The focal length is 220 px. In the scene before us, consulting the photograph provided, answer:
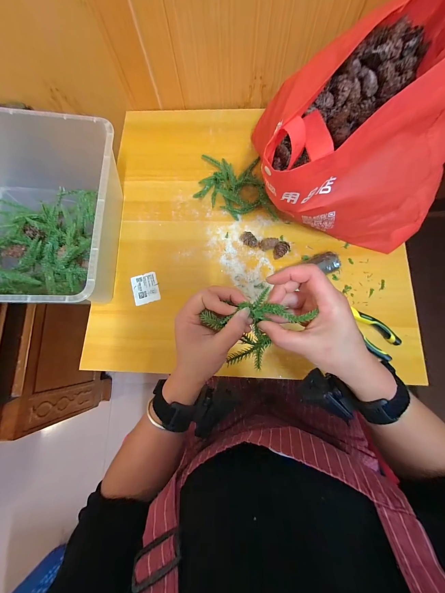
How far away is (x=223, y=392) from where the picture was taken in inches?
17.40

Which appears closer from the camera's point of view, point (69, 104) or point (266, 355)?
point (266, 355)

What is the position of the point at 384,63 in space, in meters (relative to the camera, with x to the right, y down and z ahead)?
(0.252, -0.361, 0.342)

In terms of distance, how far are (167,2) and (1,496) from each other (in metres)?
2.093

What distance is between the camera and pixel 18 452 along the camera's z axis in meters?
1.221

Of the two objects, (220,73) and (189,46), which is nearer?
(189,46)

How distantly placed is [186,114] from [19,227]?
447mm

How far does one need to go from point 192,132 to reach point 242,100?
0.140 meters

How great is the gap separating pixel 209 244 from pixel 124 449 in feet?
1.155

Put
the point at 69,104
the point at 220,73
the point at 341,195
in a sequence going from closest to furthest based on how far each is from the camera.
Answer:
the point at 341,195, the point at 220,73, the point at 69,104

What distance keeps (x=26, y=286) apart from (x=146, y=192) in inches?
11.31

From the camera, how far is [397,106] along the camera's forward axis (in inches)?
9.33

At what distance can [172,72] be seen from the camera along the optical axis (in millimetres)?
468

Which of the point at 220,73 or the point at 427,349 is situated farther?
the point at 427,349

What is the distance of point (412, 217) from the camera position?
0.368 m

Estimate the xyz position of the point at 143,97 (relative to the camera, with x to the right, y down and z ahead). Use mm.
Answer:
(-185, -468, 520)

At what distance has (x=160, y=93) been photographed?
50.7cm

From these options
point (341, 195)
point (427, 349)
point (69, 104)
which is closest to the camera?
point (341, 195)

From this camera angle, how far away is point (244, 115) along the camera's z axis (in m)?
0.508

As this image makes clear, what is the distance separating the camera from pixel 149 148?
52.0cm

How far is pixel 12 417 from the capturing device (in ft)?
1.570

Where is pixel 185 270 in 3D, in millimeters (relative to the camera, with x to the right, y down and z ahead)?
(-73, -51, 434)

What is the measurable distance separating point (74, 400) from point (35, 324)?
0.276 meters
